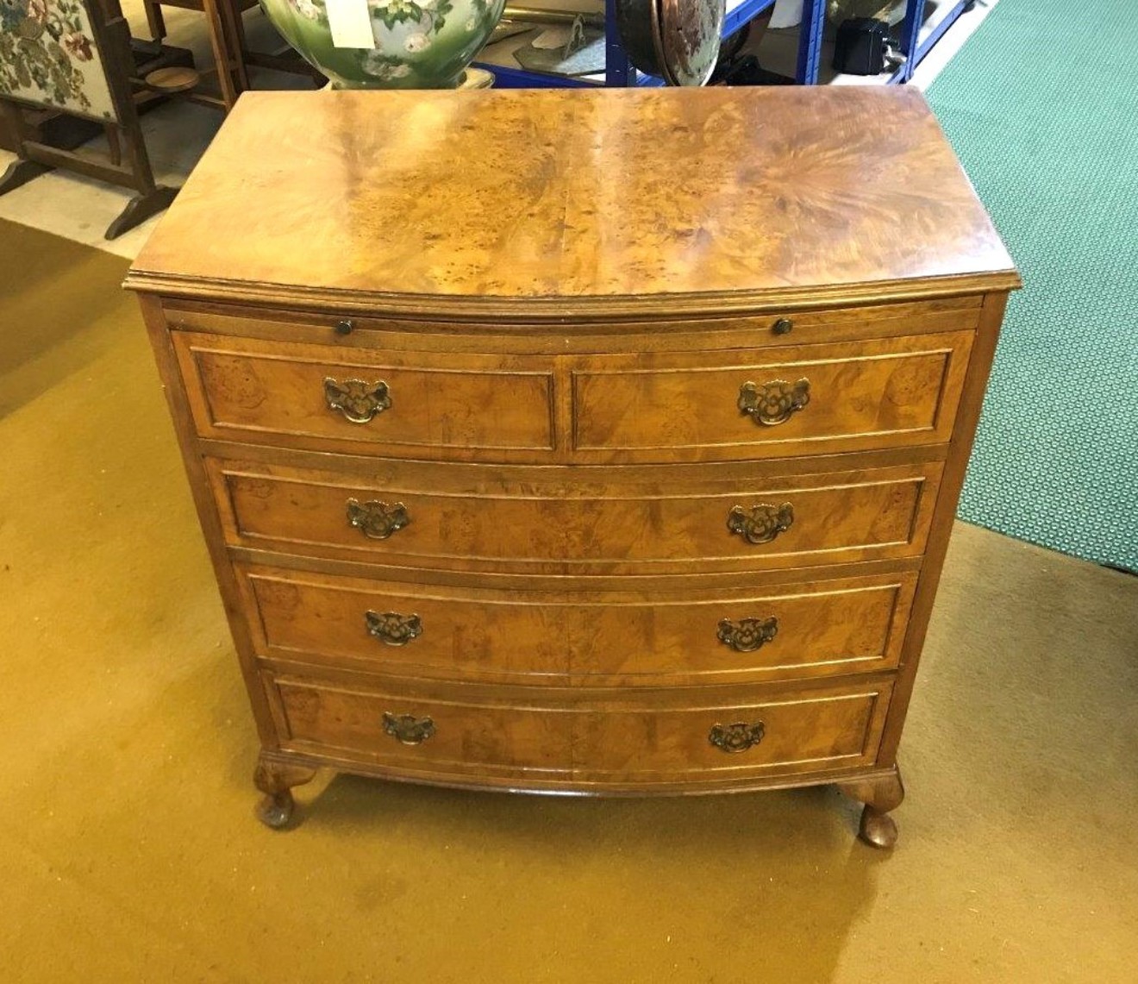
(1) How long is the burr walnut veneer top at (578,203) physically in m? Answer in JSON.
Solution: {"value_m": 0.76}
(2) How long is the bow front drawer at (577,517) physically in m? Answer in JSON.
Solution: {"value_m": 0.69}
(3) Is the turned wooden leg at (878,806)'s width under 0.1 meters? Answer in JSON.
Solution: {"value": true}
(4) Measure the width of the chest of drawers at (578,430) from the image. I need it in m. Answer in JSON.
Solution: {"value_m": 0.77}
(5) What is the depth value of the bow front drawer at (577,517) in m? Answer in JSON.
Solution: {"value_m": 1.66}
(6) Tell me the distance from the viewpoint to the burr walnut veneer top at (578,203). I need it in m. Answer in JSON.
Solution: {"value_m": 1.63}
